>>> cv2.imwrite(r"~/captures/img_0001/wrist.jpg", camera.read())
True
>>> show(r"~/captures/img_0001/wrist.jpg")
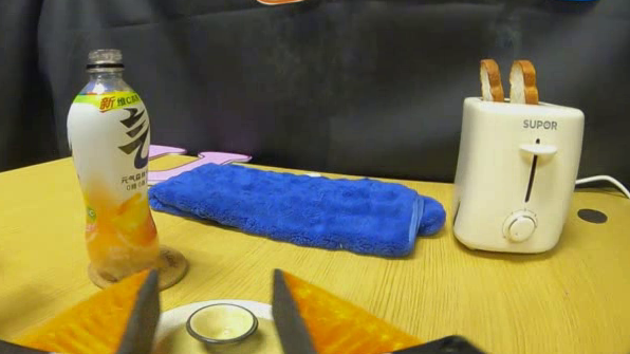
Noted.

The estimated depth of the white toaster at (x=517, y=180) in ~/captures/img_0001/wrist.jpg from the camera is 30.0 centimeters.
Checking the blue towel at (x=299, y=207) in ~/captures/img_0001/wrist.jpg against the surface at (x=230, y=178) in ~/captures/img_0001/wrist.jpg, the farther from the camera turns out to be the surface at (x=230, y=178) in ~/captures/img_0001/wrist.jpg.
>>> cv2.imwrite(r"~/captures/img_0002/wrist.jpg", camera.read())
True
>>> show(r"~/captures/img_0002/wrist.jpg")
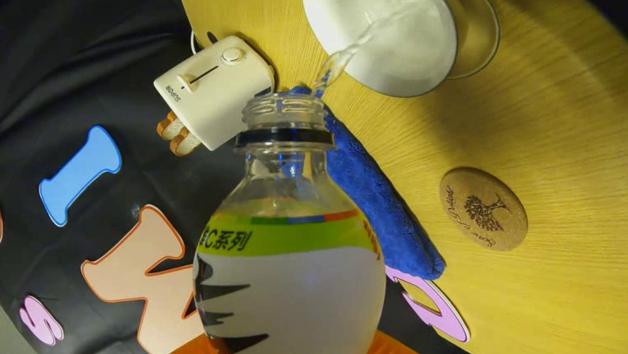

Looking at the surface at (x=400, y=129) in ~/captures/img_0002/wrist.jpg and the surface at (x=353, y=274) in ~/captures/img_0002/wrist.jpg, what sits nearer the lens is the surface at (x=353, y=274) in ~/captures/img_0002/wrist.jpg.
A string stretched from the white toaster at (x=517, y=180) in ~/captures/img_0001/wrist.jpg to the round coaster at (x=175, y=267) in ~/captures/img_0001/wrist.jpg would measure 34.5 centimeters.
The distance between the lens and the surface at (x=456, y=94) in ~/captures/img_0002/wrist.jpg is 15.9 centimeters.
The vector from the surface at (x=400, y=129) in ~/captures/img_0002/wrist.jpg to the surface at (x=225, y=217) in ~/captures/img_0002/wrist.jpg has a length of 19.9 centimeters.
